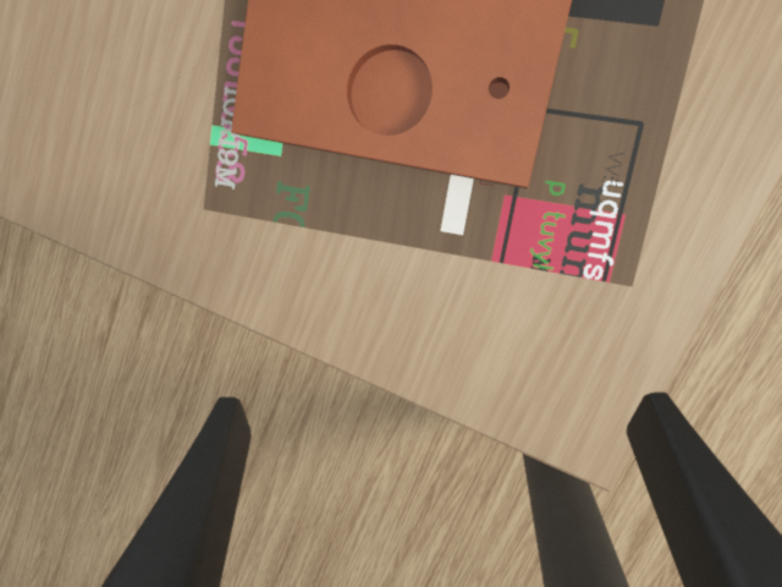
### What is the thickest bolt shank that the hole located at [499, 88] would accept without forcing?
0.011 m.

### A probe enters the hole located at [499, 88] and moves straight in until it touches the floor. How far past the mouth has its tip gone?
0.011 m.

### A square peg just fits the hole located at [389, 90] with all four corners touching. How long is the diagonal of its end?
0.047 m.

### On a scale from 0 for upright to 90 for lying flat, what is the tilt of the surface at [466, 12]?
90 degrees.

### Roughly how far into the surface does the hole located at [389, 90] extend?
0.010 m.

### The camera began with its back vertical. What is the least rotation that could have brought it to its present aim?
77 degrees.

